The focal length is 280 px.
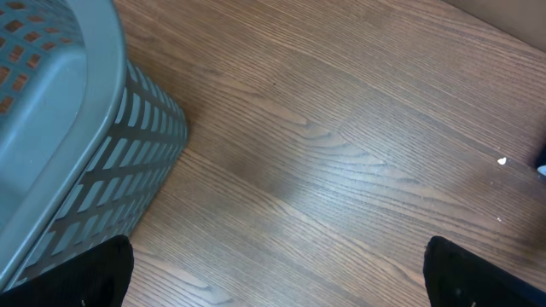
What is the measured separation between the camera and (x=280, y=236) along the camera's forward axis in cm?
40.7

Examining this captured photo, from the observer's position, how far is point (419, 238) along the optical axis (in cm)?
40.2

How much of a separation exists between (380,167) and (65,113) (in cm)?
46.6

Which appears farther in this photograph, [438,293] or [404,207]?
[404,207]

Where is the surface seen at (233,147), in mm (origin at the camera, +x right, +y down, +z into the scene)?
(-61, -11, 411)

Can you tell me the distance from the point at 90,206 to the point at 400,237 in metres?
0.386

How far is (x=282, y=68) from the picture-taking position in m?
0.413

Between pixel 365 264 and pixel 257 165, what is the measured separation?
0.215 meters

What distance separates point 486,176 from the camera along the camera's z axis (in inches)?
15.80

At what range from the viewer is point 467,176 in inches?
15.83

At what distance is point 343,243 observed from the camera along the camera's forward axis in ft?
1.326

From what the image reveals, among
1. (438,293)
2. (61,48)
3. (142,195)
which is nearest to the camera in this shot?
(438,293)

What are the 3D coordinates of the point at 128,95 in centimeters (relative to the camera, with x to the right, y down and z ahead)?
(-9.9, -4.0, 18.6)

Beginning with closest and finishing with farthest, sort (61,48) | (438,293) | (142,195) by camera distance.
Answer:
(438,293) → (142,195) → (61,48)

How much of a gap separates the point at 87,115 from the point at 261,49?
307 mm

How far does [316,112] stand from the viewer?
0.410m

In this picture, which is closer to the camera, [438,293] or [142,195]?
[438,293]

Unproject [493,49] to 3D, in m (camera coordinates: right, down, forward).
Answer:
(0.324, -0.156, 0.405)

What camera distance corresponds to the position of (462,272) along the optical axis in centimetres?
7.4

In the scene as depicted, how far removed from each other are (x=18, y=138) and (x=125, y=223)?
23.6cm

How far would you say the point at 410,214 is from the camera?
1.321ft

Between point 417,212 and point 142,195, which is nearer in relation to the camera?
point 142,195

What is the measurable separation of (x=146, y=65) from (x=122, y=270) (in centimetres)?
39.9
